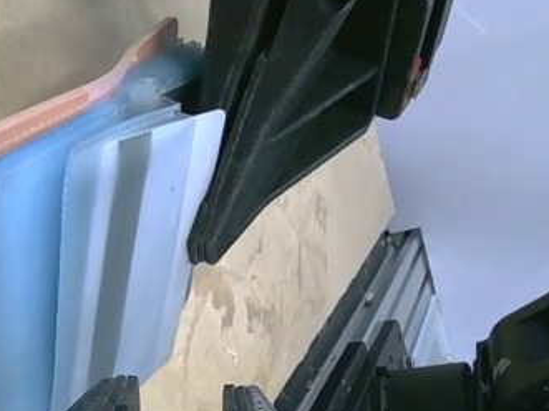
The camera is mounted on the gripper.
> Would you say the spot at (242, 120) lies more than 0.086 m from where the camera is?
Yes
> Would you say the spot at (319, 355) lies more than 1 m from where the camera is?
No
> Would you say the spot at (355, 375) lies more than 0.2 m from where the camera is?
Yes
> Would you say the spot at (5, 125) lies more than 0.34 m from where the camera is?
No
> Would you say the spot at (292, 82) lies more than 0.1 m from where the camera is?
Yes
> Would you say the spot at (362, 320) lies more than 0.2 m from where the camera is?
Yes
